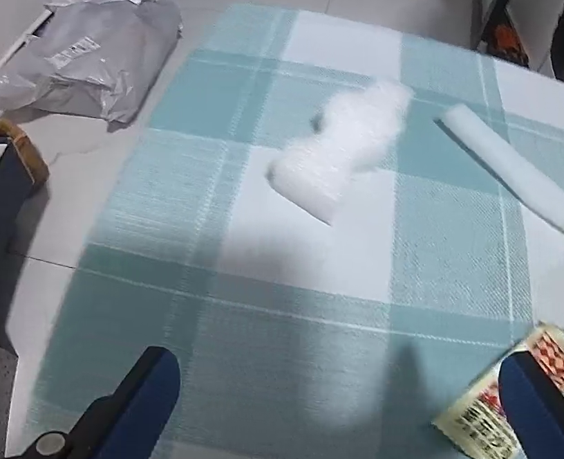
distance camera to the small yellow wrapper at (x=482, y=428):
137 millimetres.
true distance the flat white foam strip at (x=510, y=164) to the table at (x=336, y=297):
119 millimetres.
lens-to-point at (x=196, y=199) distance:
189 millimetres.
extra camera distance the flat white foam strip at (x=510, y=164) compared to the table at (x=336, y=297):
30 millimetres.
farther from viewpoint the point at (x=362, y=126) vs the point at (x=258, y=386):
The point at (x=362, y=126).
